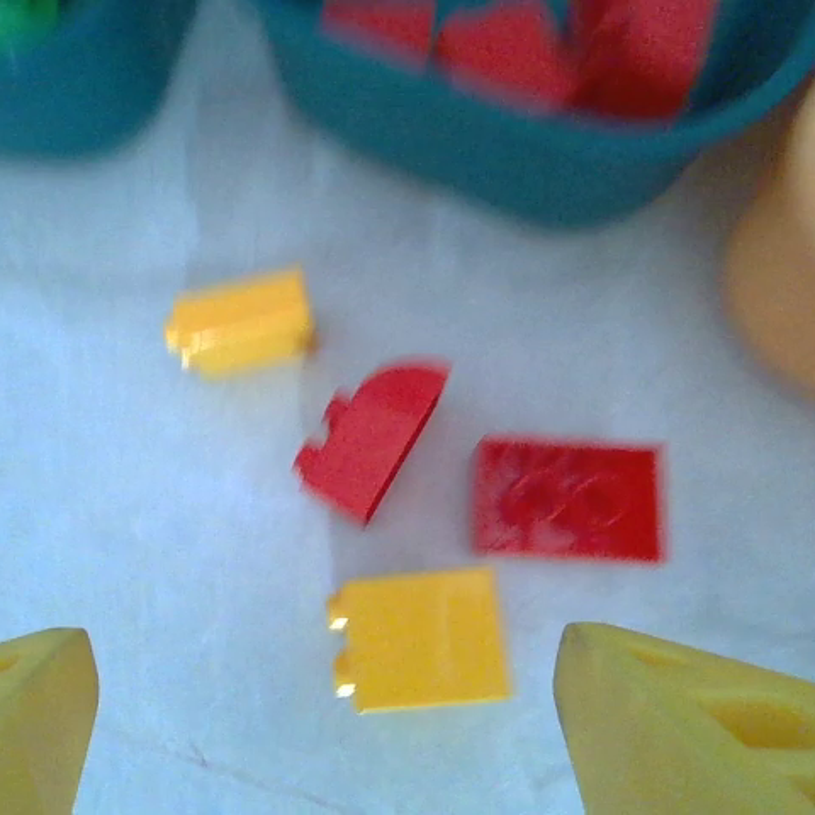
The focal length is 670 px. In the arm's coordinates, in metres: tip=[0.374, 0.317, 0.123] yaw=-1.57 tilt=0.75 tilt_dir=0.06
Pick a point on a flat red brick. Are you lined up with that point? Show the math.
Flat red brick: pixel (567, 498)
Spot straight below the gripper: (341, 639)
Error right in the picture ≈ 0.061 m
Error up in the picture ≈ 0.035 m
Picture right, in the arm's axes = (cos(yaw), sin(yaw)) = (cos(-1.57), sin(-1.57)) = (0.001, -1.000)
Picture up, in the arm's axes = (-sin(yaw), cos(yaw)) = (1.000, 0.001)
Move = error right * picture right + error up * picture up = 0.061 * (0.001, -1.000) + 0.035 * (1.000, 0.001) = (0.035, -0.061) m
New position = tip + move = (0.374, 0.317) + (0.035, -0.061) = (0.409, 0.256) m
Length of the move = sqrt(0.035^2 + (-0.061)^2) = 0.070 m
Lined up (within 0.02 m)? 0.070 >= 0.02, so no
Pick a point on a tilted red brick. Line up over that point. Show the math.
Tilted red brick: pixel (370, 438)
Spot straight below the gripper: (341, 639)
Error right in the picture ≈ 0.009 m
Error up in the picture ≈ 0.050 m
Picture right, in the arm's axes = (cos(yaw), sin(yaw)) = (cos(-1.57), sin(-1.57)) = (0.001, -1.000)
Picture up, in the arm's axes = (-sin(yaw), cos(yaw)) = (1.000, 0.001)
Move = error right * picture right + error up * picture up = 0.009 * (0.001, -1.000) + 0.050 * (1.000, 0.001) = (0.050, -0.009) m
New position = tip + move = (0.374, 0.317) + (0.050, -0.009) = (0.424, 0.308) m
Length of the move = sqrt(0.050^2 + (-0.009)^2) = 0.051 m
Lined up already (within 0.02 m)? 0.051 >= 0.02, so no
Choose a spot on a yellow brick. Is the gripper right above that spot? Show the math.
Yellow brick: pixel (238, 320)
Spot straight below the gripper: (341, 639)
Error right in the picture ≈ -0.027 m
Error up in the picture ≈ 0.085 m
Picture right, in the arm's axes = (cos(yaw), sin(yaw)) = (cos(-1.57), sin(-1.57)) = (0.001, -1.000)
Picture up, in the arm's axes = (-sin(yaw), cos(yaw)) = (1.000, 0.001)
Move = error right * picture right + error up * picture up = -0.027 * (0.001, -1.000) + 0.085 * (1.000, 0.001) = (0.085, 0.027) m
New position = tip + move = (0.374, 0.317) + (0.085, 0.027) = (0.459, 0.344) m
Length of the move = sqrt(0.085^2 + 0.027^2) = 0.089 m
Lined up (within 0.02 m)? 0.089 >= 0.02, so no
